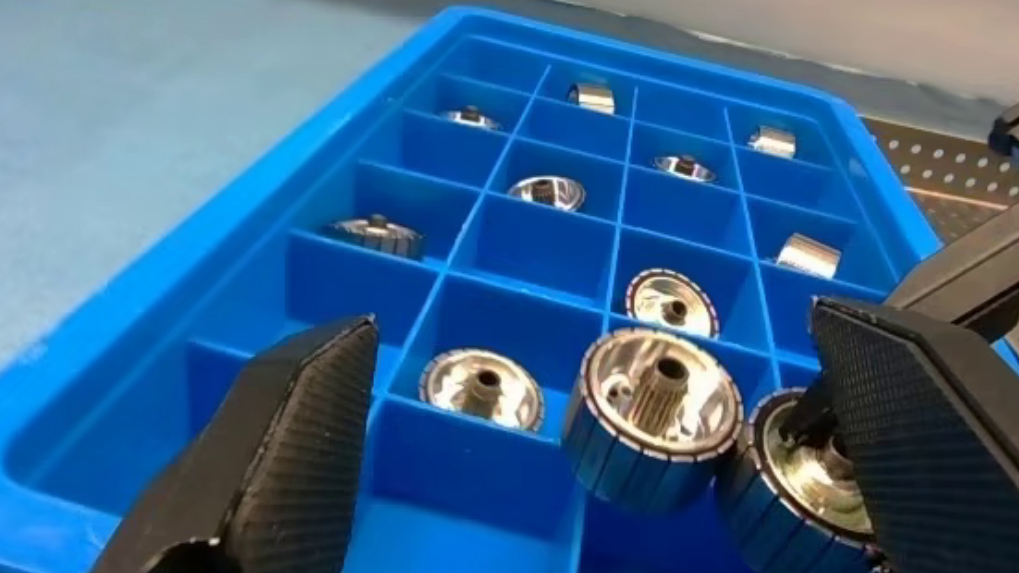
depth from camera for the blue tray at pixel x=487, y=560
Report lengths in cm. Roughly 18.2 cm.
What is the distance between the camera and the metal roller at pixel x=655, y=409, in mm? I'd say 147 mm.
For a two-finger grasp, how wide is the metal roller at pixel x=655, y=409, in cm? Probably around 3.3 cm.
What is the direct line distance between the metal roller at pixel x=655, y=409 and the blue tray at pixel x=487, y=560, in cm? The distance is about 6.8 cm.
